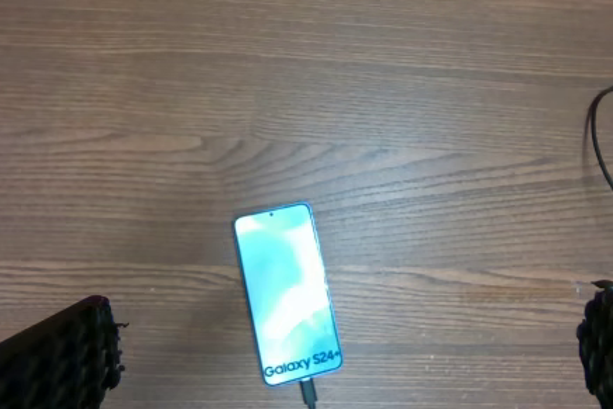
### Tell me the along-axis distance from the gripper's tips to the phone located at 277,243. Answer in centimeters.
Around 28.3 cm forward.

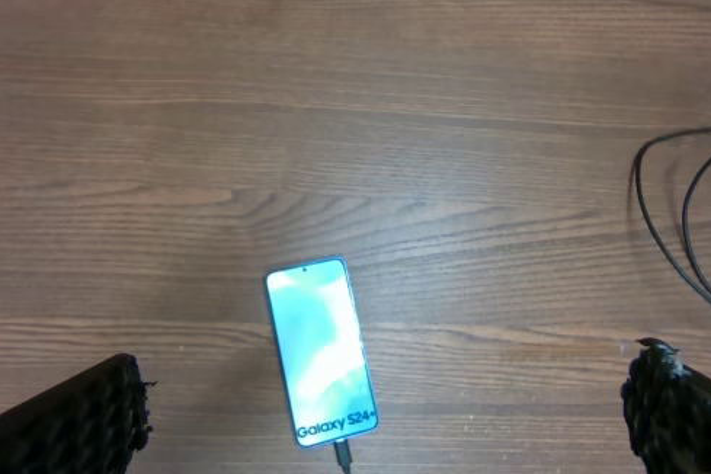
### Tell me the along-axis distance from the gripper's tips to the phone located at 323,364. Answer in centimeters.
Around 25.1 cm forward.

